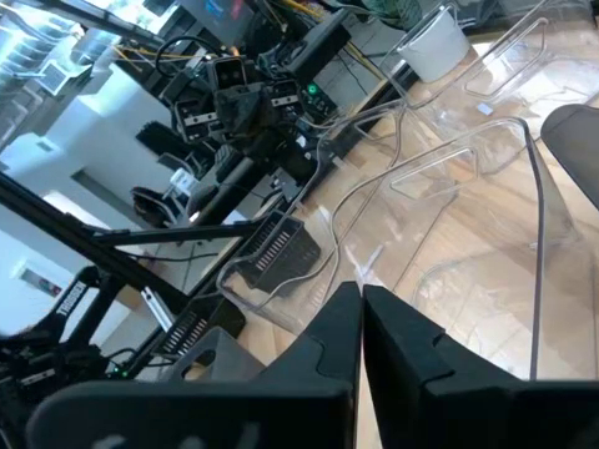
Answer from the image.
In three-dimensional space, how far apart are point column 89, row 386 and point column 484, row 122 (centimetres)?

about 52.1 cm

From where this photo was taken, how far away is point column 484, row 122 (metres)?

about 0.475 m

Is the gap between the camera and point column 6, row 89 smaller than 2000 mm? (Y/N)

N

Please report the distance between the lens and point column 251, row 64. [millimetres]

about 622 mm

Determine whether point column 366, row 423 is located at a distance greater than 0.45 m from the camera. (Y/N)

N

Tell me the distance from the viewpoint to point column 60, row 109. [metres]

about 4.508 m

